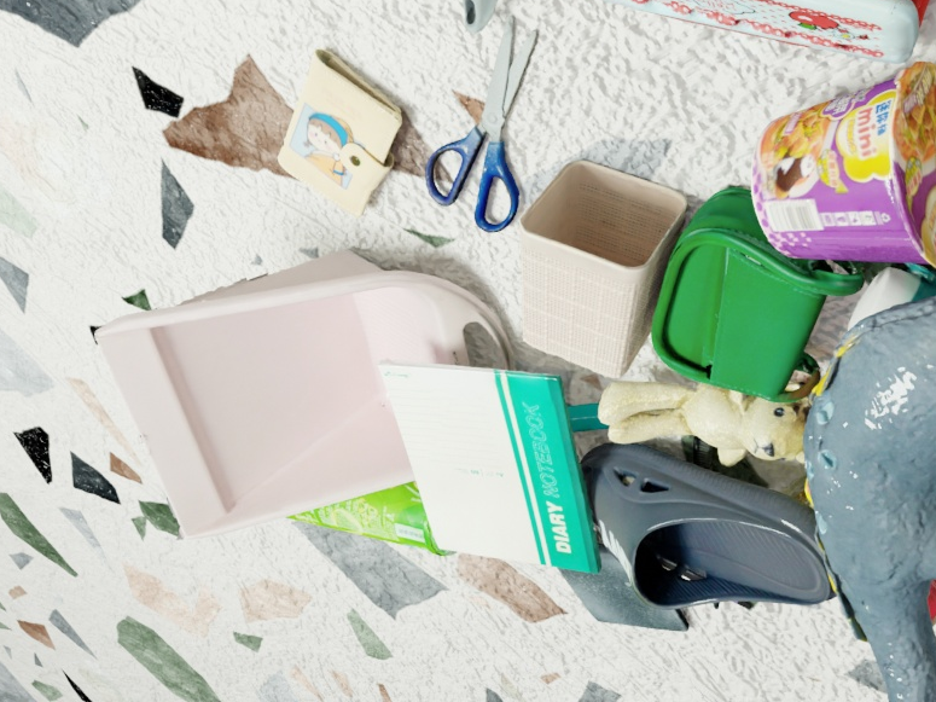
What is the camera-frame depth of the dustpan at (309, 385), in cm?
86.4
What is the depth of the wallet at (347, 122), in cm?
82.6
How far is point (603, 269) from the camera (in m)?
0.705
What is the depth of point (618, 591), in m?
0.974
